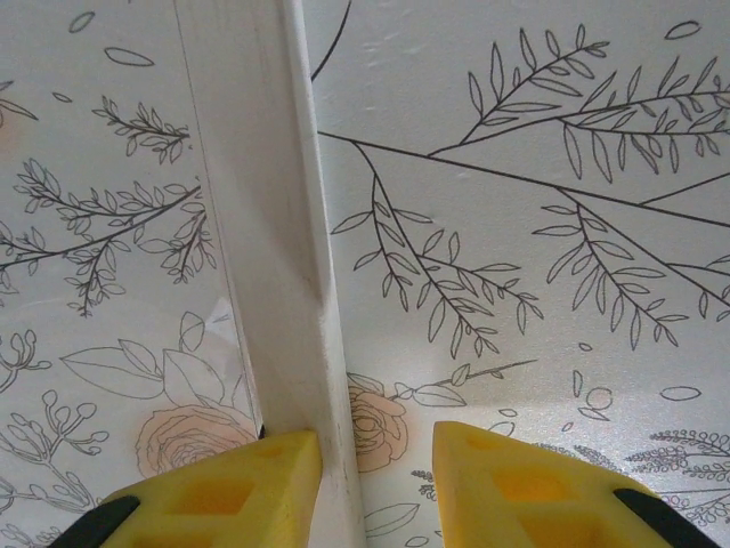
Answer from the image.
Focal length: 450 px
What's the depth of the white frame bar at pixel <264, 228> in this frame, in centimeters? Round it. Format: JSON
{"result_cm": 9}
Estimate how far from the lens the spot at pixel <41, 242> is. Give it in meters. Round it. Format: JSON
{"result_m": 0.10}
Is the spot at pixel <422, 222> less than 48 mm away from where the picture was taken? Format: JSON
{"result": false}
